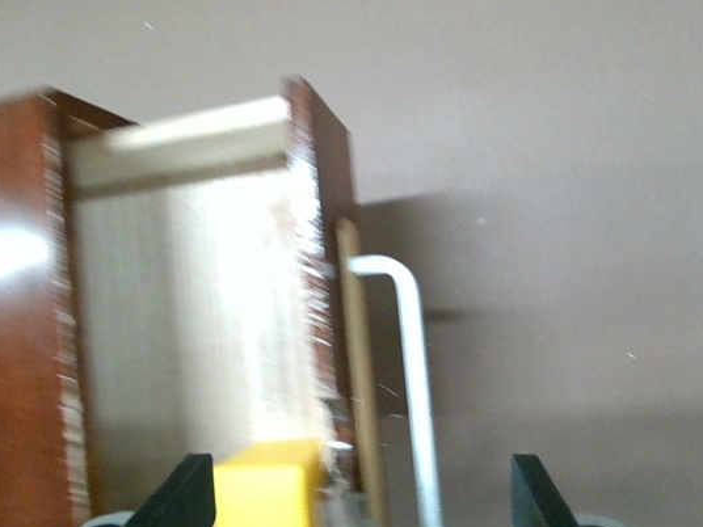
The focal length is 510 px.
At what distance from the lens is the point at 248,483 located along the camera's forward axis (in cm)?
24.6

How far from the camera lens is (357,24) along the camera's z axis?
420 mm

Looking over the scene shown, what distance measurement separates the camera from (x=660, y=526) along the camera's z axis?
33.3 centimetres

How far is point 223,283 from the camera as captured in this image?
11.84 inches

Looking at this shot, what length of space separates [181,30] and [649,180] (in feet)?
1.35

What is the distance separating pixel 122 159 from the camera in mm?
275

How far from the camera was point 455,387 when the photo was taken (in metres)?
0.38

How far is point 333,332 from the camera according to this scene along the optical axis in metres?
0.22

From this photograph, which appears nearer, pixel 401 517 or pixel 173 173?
pixel 173 173

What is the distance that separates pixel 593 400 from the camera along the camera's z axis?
35.0 centimetres

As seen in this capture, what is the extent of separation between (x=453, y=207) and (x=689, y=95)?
0.581 feet

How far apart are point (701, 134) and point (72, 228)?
0.39 m

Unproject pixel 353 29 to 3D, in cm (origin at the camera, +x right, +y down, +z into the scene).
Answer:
(0.2, -19.0, 42.1)

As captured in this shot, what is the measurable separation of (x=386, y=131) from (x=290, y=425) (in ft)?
0.78

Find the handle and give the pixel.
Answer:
(416, 414)

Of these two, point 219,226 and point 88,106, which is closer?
point 88,106

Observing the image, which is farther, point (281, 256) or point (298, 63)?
point (298, 63)

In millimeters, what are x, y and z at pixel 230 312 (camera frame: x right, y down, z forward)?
(-71, 29, 300)
